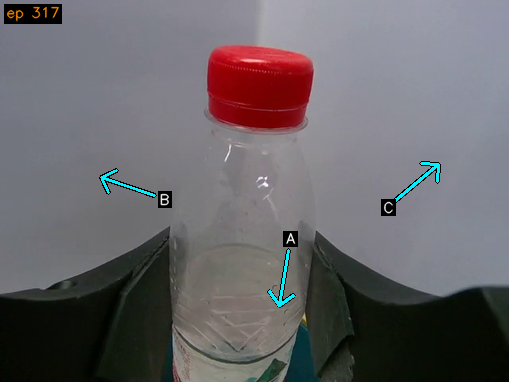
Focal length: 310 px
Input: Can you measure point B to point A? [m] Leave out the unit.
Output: 0.279
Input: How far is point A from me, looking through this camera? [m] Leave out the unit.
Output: 0.108
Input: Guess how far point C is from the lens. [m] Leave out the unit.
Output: 0.250
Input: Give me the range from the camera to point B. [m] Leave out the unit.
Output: 0.323
